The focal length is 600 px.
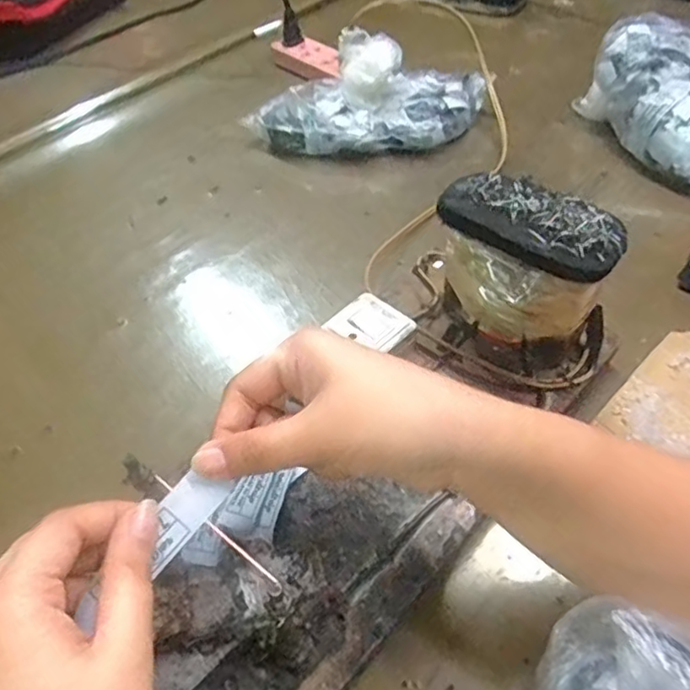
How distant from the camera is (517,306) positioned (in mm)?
342

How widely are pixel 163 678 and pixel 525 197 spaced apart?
0.971 ft

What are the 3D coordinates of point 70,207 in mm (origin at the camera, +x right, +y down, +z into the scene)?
(-262, -132, 578)

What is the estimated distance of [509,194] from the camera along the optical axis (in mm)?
342

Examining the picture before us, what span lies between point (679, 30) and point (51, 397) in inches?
24.34

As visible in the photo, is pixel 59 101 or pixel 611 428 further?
pixel 59 101

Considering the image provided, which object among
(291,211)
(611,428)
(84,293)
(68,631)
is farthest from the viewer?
(291,211)

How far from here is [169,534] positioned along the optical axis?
243 mm

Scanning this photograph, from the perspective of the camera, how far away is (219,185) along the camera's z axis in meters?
0.596

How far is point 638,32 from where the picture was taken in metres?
0.552

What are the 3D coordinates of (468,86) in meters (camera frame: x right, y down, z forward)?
(0.129, -0.271, 0.633)

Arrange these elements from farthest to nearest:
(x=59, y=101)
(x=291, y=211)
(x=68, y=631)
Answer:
(x=59, y=101) → (x=291, y=211) → (x=68, y=631)

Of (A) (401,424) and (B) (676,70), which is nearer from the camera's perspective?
(A) (401,424)

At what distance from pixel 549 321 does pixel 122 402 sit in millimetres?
292

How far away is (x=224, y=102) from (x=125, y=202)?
0.187 metres

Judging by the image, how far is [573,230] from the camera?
0.320m

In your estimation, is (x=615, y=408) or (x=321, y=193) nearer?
(x=615, y=408)

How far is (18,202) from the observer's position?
0.585 metres

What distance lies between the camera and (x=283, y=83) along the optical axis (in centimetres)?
69.5

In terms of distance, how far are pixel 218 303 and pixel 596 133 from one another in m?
0.411

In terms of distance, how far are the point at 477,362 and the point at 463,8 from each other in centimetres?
64.2

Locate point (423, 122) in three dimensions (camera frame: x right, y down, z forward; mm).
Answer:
(76, -214, 583)

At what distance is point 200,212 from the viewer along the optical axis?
569mm
